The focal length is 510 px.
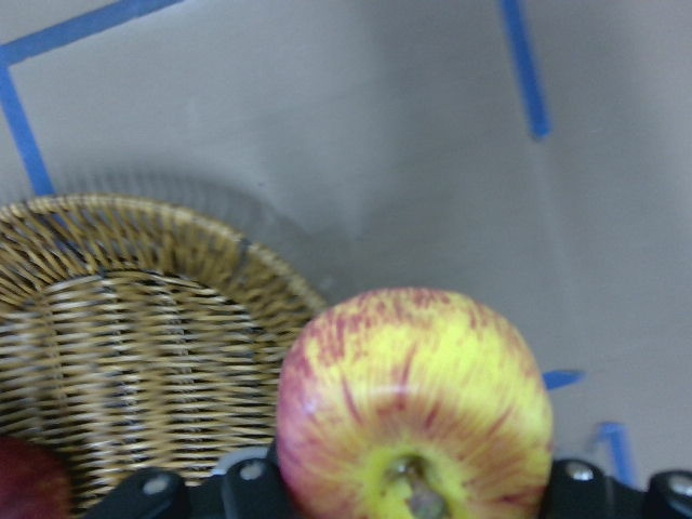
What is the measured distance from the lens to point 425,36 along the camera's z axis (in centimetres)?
24.2

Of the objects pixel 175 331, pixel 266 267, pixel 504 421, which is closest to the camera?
pixel 504 421

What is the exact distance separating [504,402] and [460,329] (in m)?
0.018

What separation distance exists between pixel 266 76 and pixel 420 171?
3.49 inches

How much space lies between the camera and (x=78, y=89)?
0.248 m

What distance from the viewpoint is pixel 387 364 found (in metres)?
0.105

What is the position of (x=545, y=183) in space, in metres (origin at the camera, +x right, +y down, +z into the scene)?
(0.096, -0.038, 0.254)

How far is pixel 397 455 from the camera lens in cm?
10.6

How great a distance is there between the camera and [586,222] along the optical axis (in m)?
0.258

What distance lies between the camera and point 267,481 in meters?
0.107

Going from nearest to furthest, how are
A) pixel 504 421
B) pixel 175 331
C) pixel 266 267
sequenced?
1. pixel 504 421
2. pixel 266 267
3. pixel 175 331

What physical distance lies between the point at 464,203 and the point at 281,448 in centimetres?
17.5

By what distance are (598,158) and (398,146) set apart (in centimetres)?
10.0

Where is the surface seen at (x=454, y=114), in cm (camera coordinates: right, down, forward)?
(4.9, -7.2, 24.9)

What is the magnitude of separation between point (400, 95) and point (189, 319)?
155mm

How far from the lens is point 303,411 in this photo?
0.108m

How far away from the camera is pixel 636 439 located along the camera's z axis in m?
0.277

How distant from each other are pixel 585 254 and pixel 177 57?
22.7 cm

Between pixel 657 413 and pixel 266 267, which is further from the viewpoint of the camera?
pixel 657 413

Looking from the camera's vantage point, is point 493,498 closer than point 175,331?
Yes

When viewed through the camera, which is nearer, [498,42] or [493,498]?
[493,498]

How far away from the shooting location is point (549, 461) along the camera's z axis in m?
0.110

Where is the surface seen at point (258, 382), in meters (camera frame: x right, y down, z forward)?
(-0.051, 0.065, 0.265)
